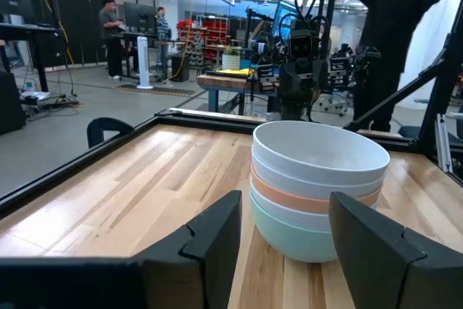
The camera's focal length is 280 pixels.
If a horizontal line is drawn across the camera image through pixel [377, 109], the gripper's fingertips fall below it.
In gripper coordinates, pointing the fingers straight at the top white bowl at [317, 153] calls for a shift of 6 centimetres right and 6 centimetres down.
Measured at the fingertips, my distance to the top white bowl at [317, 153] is 26 centimetres.
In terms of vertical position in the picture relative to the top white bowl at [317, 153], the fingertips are further down.
